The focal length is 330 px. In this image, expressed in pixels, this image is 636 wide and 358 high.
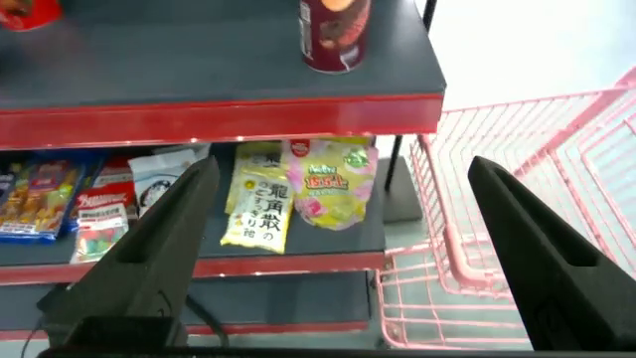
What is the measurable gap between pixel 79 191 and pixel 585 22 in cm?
267.4

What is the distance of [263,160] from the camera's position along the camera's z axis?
75.8 cm

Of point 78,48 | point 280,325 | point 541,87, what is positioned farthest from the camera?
point 541,87

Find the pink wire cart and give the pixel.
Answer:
[564, 141]

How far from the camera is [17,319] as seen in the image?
98.1cm

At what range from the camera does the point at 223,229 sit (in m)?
0.69

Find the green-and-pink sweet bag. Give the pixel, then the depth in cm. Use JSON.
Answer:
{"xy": [333, 184], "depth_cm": 59.1}

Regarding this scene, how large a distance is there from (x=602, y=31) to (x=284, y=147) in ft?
7.68

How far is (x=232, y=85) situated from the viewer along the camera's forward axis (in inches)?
12.34

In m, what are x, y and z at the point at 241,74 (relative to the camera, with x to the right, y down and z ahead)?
(-0.073, -0.104, 0.324)

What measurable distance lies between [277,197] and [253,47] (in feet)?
1.29

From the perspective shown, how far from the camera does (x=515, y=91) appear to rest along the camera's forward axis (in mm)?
1668

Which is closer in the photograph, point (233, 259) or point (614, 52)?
point (233, 259)

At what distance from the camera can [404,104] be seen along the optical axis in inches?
12.20

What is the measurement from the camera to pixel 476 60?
182.9 centimetres

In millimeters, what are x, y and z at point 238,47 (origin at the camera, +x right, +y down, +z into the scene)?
(-85, -143, 356)

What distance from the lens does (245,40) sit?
1.192 feet

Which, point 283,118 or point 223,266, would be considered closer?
point 283,118

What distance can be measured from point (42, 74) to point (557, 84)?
82.79 inches
